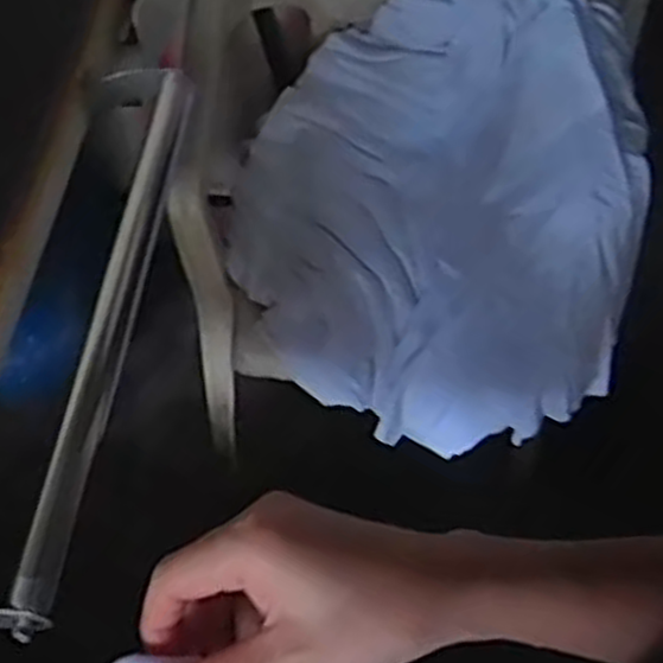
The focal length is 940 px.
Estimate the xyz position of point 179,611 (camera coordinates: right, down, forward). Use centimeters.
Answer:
(-6.1, 11.3, 38.4)

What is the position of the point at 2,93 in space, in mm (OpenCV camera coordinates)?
(-288, -209, 817)

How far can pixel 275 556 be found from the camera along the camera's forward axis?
35.9cm

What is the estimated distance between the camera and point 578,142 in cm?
111.1

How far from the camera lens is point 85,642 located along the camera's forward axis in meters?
1.210

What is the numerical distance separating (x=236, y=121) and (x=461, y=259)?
0.518m

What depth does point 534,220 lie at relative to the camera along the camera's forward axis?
112.7 cm

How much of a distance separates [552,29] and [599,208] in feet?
0.811

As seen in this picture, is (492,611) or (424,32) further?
(424,32)

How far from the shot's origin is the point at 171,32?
1.311 m

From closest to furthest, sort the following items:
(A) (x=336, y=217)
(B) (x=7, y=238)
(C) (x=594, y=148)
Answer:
(B) (x=7, y=238) → (C) (x=594, y=148) → (A) (x=336, y=217)

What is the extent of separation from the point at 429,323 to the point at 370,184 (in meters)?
0.240

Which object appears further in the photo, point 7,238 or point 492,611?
point 7,238

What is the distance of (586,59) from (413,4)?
25.5 cm

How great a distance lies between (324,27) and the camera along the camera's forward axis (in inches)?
52.63

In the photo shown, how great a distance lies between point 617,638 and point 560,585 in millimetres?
45

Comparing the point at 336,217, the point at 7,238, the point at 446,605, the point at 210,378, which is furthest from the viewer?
the point at 210,378

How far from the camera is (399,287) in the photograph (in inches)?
45.01

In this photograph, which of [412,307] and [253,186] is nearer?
[412,307]

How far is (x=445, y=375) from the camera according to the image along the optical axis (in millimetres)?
1151

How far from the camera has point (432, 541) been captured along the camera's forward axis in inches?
14.91

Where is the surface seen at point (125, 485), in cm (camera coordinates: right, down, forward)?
(-34.3, 25.6, 157.9)

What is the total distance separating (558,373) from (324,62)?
0.527 m
